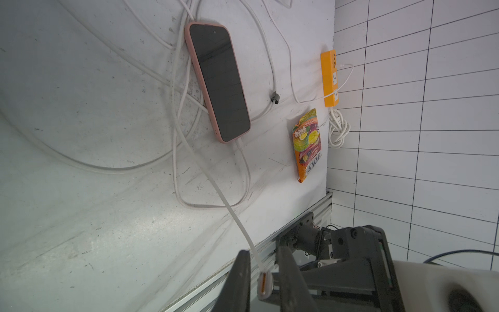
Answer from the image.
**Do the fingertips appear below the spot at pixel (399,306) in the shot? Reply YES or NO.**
NO

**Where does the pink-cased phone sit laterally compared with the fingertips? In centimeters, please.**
left: 8.1

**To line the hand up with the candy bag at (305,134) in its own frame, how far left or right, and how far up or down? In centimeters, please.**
right: 12.6 and down: 6.8

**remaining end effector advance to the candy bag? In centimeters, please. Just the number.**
35.8

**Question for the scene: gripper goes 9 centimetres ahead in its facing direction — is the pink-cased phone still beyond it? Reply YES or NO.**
YES

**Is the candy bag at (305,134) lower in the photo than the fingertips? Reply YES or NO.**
NO

